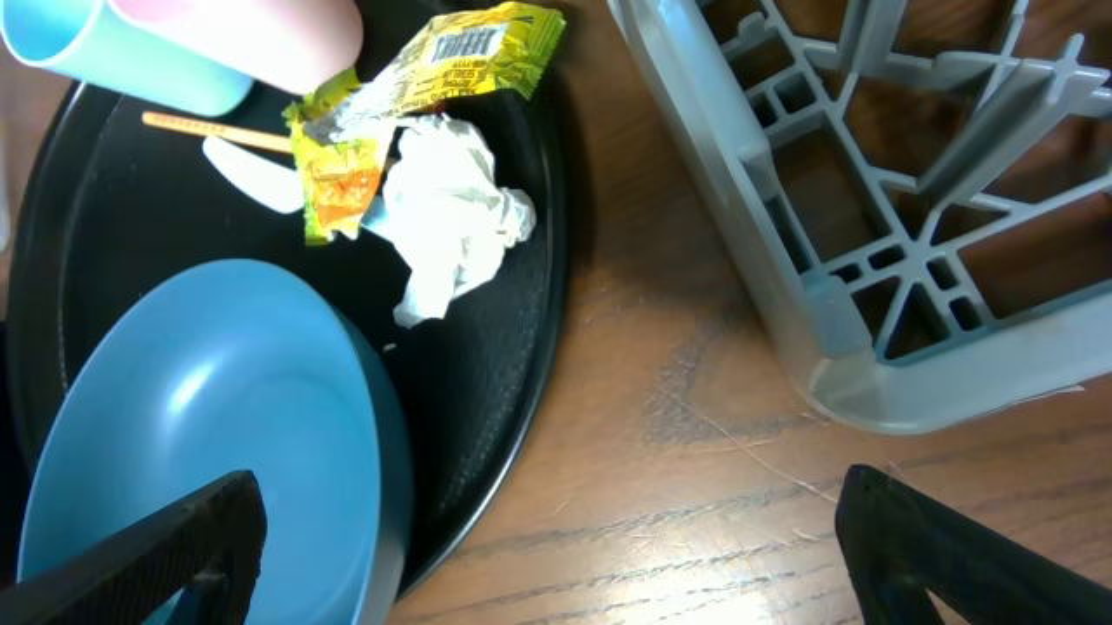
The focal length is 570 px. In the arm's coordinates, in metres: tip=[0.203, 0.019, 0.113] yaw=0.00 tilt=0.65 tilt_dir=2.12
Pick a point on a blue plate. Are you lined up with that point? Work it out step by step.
Blue plate: pixel (233, 381)
Where the gripper would land if lowered vertically: (673, 440)
Offset right in the picture ≈ -0.213 m
Offset up in the picture ≈ 0.019 m
Picture right, in the arm's axes = (cos(yaw), sin(yaw)) = (cos(0.00), sin(0.00)) = (1.000, 0.000)
Picture up, in the arm's axes = (-sin(yaw), cos(yaw)) = (0.000, 1.000)
Move = offset right * picture right + offset up * picture up = -0.213 * (1.000, 0.000) + 0.019 * (0.000, 1.000) = (-0.213, 0.019) m
New position = tip + move = (0.203, 0.019) + (-0.213, 0.019) = (-0.010, 0.038) m
Length of the move = sqrt((-0.213)^2 + 0.019^2) = 0.214 m
Lined up (within 0.02 m)? 0.214 >= 0.02, so no
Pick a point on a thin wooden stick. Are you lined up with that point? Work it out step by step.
Thin wooden stick: pixel (171, 122)
Where the gripper would land if lowered vertically: (673, 440)
Offset right in the picture ≈ -0.280 m
Offset up in the picture ≈ 0.165 m
Picture right, in the arm's axes = (cos(yaw), sin(yaw)) = (cos(0.00), sin(0.00)) = (1.000, 0.000)
Picture up, in the arm's axes = (-sin(yaw), cos(yaw)) = (0.000, 1.000)
Move = offset right * picture right + offset up * picture up = -0.280 * (1.000, 0.000) + 0.165 * (0.000, 1.000) = (-0.280, 0.165) m
New position = tip + move = (0.203, 0.019) + (-0.280, 0.165) = (-0.077, 0.184) m
Length of the move = sqrt((-0.280)^2 + 0.165^2) = 0.325 m
Lined up (within 0.02 m)? 0.325 >= 0.02, so no
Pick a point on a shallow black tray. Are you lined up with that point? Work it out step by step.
Shallow black tray: pixel (136, 214)
Where the gripper would land if lowered vertically: (673, 440)
Offset right in the picture ≈ -0.309 m
Offset up in the picture ≈ 0.115 m
Picture right, in the arm's axes = (cos(yaw), sin(yaw)) = (cos(0.00), sin(0.00)) = (1.000, 0.000)
Picture up, in the arm's axes = (-sin(yaw), cos(yaw)) = (0.000, 1.000)
Move = offset right * picture right + offset up * picture up = -0.309 * (1.000, 0.000) + 0.115 * (0.000, 1.000) = (-0.309, 0.115) m
New position = tip + move = (0.203, 0.019) + (-0.309, 0.115) = (-0.106, 0.134) m
Length of the move = sqrt((-0.309)^2 + 0.115^2) = 0.330 m
Lined up (within 0.02 m)? 0.330 >= 0.02, so no
